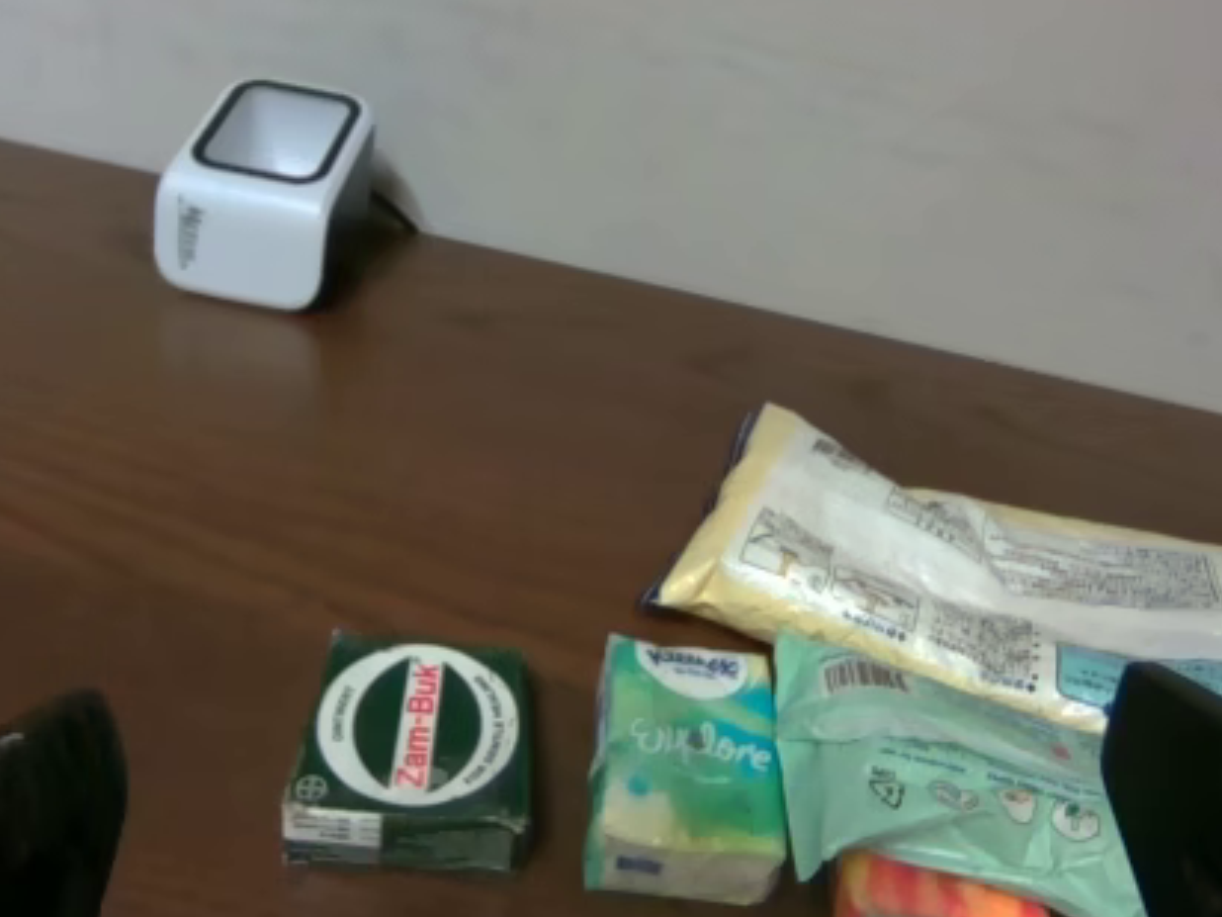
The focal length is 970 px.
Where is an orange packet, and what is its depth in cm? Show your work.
Position in the image: (932, 906)
Opposite edges: (834, 905), (1036, 905)
Apparent size = 1036 - 834 = 202 px
True size ≈ 5.0 cm
Depth = focal length · true size / apparent size = 970 · 5.0 / 202 = 24.0 cm
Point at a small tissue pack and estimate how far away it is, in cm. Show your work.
Position in the image: (683, 767)
Opposite edges: (679, 896), (705, 648)
Apparent size = √((705 - 679)² + (896 - 648)²) = 249 px
True size ≈ 7.1 cm
Depth = focal length · true size / apparent size = 970 · 7.1 / 249 = 27.7 cm
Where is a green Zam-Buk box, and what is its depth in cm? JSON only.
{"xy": [410, 752], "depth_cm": 25.5}
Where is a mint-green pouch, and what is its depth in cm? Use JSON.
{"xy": [980, 776], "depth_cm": 24.5}
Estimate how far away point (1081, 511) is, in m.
0.464
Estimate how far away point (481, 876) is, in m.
0.257
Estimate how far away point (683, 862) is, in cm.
24.7
